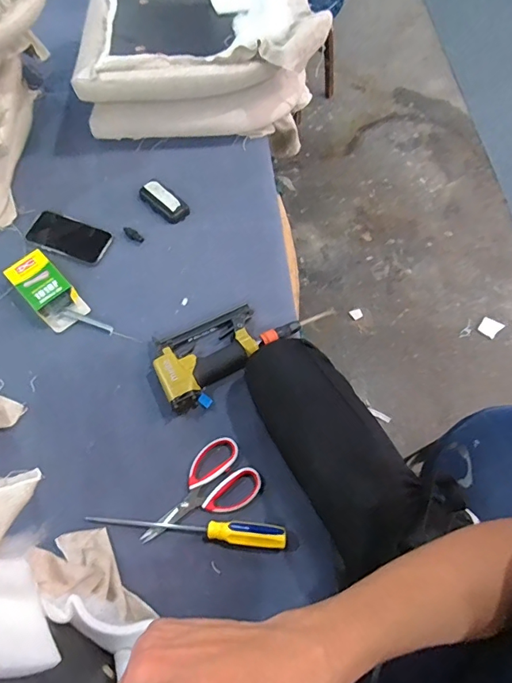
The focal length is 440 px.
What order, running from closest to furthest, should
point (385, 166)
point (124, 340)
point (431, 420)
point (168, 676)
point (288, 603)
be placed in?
point (168, 676) < point (288, 603) < point (124, 340) < point (431, 420) < point (385, 166)

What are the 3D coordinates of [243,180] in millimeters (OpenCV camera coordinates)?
(-25, -326, 900)

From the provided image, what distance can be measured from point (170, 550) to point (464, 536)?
439 millimetres

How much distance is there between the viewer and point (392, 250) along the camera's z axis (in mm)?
1817

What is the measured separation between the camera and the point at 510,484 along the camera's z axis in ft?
2.786

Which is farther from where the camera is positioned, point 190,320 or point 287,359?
point 190,320

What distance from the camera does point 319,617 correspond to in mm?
272

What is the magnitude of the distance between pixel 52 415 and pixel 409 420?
1123mm

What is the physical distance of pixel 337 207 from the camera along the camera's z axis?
1.882 m

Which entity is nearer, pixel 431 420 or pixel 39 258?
pixel 39 258

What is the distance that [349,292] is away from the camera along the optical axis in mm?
1672

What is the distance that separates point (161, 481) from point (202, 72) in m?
0.751

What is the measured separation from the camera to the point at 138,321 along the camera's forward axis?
80.6cm

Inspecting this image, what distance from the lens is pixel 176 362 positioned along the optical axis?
0.728 m

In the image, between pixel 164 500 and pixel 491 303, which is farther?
pixel 491 303

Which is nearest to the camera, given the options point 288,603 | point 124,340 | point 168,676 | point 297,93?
point 168,676

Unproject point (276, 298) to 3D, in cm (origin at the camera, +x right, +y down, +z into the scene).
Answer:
(3.8, -7.8, 80.3)

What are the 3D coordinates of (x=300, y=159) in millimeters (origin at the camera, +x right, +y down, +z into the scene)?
(198, -821, 2005)

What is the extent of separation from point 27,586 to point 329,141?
2.031m

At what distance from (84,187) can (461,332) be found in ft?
4.319

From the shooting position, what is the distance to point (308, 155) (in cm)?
197.7

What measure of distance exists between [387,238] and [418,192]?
284mm

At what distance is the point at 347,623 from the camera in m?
0.268
